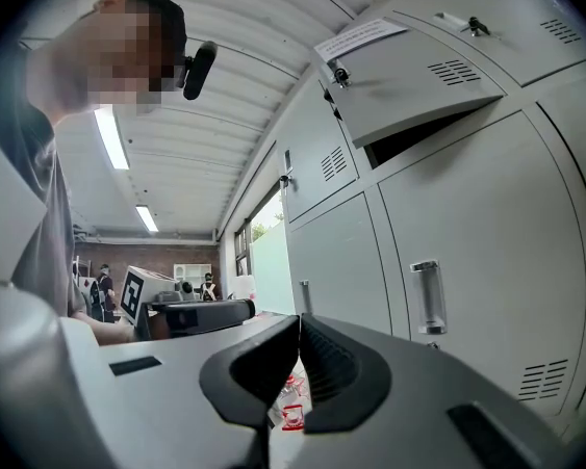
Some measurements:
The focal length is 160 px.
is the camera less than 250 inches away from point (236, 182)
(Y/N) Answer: Y
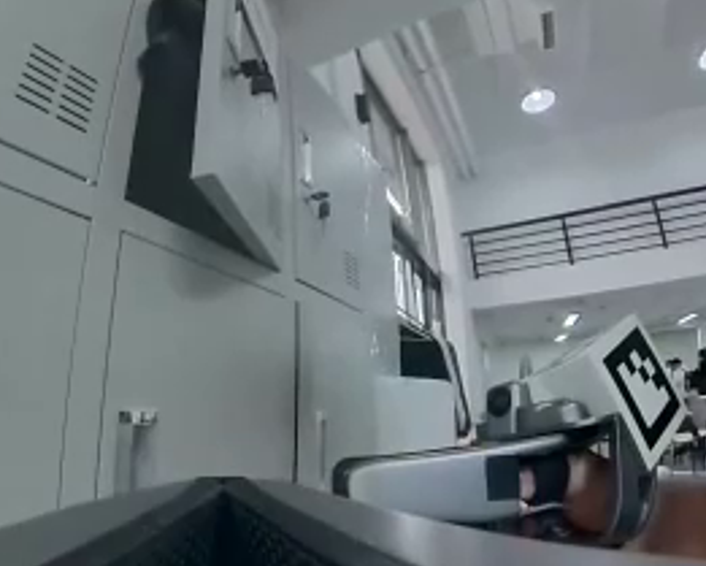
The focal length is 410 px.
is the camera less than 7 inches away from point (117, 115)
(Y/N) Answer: N
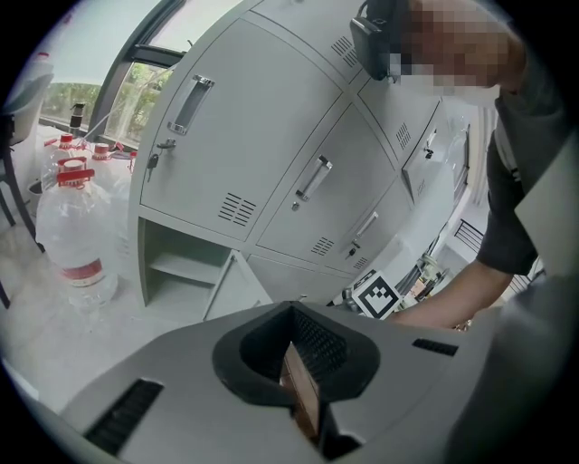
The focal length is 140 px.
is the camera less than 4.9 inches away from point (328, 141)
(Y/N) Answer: N
